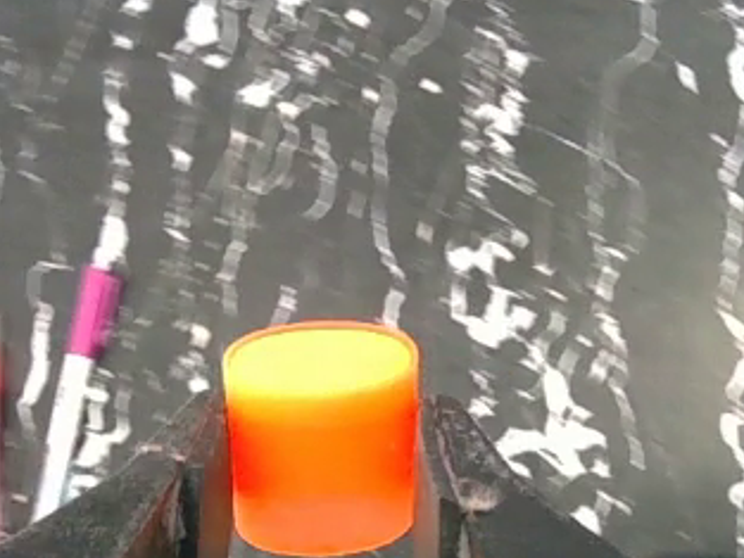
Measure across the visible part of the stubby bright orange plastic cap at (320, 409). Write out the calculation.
True size ~ 3.4 cm
Edges: (320, 321), (320, 556)
Apparent size = 556 - 321 = 235 px
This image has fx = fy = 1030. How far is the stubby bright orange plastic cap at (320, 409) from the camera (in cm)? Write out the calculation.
Distance = focal length * true size / apparent size = 1030 * 3.4 / 235 = 14.9 cm
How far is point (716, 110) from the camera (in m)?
0.374
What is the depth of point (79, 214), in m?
0.492
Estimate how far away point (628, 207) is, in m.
0.383
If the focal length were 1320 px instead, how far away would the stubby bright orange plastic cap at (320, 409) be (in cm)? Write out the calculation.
Distance = focal length * true size / apparent size = 1320 * 3.4 / 235 = 19.1 cm
